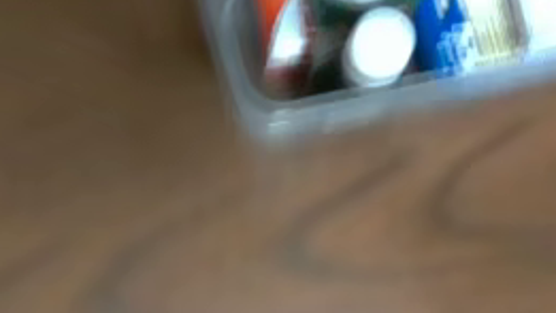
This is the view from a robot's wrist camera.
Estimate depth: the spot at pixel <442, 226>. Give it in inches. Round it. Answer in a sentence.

The z-distance from the camera to the spot at pixel <442, 226> is 17 inches.

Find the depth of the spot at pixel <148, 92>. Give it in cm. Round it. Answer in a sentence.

Relative to the camera, the spot at pixel <148, 92> sits at a depth of 42 centimetres.

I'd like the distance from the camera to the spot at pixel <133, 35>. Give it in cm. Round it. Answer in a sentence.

The estimated depth of the spot at pixel <133, 35> from the camera is 43 centimetres.

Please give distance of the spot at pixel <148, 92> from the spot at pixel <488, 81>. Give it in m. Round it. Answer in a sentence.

The distance from the spot at pixel <148, 92> to the spot at pixel <488, 81> is 0.21 metres.

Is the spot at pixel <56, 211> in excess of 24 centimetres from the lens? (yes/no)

yes

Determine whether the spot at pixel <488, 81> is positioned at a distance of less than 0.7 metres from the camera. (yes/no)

yes

